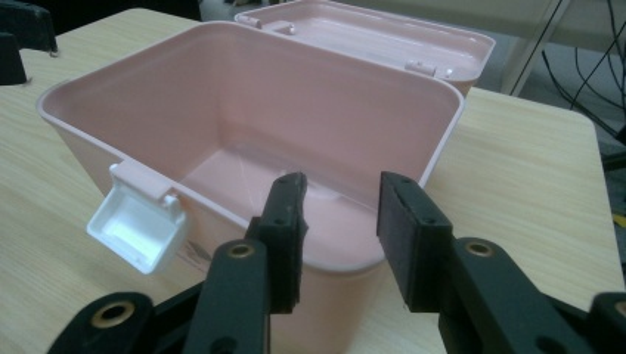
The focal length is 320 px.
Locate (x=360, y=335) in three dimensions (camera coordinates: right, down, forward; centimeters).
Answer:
(3.3, 10.8, 21.8)

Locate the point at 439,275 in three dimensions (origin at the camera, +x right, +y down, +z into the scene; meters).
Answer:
(0.029, 0.022, 0.073)

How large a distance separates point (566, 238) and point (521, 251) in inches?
1.84

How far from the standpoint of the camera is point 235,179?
313 millimetres

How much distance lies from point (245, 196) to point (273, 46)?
13.4 centimetres

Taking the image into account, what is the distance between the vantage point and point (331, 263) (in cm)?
25.6

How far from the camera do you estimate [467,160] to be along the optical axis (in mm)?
341

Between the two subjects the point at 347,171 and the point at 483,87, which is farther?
the point at 483,87

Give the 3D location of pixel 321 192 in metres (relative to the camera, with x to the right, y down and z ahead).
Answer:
(0.008, 0.015, 0.307)

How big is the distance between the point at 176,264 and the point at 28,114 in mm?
314

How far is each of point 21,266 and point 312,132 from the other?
25.9cm

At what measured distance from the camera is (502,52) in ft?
6.192

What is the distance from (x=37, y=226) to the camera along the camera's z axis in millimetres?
277

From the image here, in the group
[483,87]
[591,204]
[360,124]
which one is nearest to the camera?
[360,124]

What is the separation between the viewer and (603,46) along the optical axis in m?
1.166

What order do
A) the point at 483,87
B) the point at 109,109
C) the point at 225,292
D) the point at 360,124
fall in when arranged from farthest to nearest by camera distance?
the point at 483,87 > the point at 360,124 > the point at 109,109 > the point at 225,292

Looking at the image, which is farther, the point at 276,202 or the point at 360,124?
the point at 360,124

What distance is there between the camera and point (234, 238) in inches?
5.49

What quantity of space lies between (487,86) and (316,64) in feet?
5.476

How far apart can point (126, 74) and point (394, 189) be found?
0.725 feet

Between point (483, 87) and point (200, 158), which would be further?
point (483, 87)

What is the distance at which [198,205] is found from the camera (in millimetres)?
136

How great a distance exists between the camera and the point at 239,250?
6.9 cm
